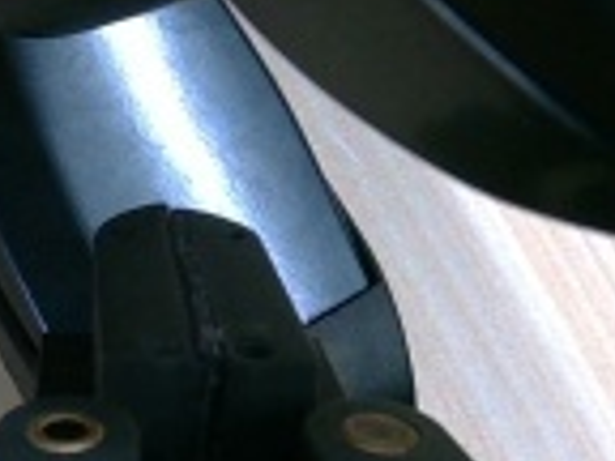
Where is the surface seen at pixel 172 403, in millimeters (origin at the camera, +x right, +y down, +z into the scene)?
(-9, 12, 63)

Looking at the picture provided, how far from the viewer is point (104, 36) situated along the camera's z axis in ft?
0.41

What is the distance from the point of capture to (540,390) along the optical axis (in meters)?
0.15

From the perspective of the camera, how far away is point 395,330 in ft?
0.41

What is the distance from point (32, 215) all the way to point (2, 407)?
0.086 feet

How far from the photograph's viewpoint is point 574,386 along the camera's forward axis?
150 mm

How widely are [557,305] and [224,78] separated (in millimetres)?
63

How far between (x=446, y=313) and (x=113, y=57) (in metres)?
0.06

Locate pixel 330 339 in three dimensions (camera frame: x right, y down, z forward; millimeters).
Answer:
(2, 14, 121)

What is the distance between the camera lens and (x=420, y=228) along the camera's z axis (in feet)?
0.49

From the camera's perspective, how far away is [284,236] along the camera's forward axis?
12.4 cm

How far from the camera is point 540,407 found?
14.6 cm

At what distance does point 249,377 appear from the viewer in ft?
0.21

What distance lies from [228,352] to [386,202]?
8.8cm

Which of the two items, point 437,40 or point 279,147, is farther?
point 279,147

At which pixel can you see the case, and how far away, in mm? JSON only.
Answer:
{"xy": [147, 125], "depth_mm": 123}

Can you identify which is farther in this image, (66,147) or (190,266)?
(66,147)

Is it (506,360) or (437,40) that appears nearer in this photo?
(437,40)
